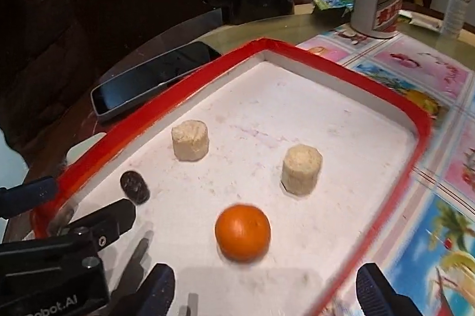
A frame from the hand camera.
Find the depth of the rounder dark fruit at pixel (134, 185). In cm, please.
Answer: Somewhere near 19 cm.
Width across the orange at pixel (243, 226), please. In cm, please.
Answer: Looks like 3 cm.
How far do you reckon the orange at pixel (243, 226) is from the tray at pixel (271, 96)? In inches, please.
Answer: Somewhere around 6 in.
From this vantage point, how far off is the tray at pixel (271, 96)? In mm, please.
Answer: 263 mm or so.
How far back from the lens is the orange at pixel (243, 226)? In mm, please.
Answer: I'd say 158 mm.
